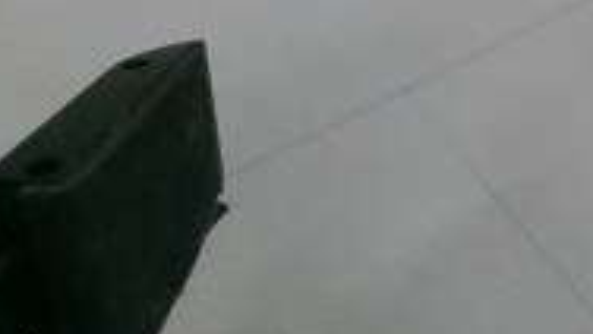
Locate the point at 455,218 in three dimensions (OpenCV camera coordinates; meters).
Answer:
(0.038, 0.013, 0.161)

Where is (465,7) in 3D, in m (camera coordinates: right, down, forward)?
(0.050, -0.047, 0.197)

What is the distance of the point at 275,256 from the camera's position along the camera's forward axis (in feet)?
0.52

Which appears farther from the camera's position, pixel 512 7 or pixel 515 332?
pixel 512 7

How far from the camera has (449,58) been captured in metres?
0.19

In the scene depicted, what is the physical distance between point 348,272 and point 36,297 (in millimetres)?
89

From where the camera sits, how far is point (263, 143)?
0.17 metres

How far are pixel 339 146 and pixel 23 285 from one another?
0.11m

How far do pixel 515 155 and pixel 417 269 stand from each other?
4.1cm

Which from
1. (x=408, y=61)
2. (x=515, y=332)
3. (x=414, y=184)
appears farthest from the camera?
(x=408, y=61)

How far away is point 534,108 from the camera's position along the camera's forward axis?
17.7 centimetres

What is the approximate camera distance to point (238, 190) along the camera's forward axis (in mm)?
168

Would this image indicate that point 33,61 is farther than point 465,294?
Yes

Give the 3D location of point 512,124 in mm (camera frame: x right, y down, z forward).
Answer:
(57, -11, 175)

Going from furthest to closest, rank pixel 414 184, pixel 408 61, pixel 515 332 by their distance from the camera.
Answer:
pixel 408 61
pixel 414 184
pixel 515 332

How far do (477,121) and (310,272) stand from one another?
0.06 meters

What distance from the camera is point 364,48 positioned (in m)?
0.19

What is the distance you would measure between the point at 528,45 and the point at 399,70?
0.04 m

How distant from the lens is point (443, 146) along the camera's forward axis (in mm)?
172

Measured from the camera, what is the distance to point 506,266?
15.4cm

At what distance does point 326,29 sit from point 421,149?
0.154ft

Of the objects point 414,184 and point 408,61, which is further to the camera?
point 408,61

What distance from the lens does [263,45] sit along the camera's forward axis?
19.2 centimetres
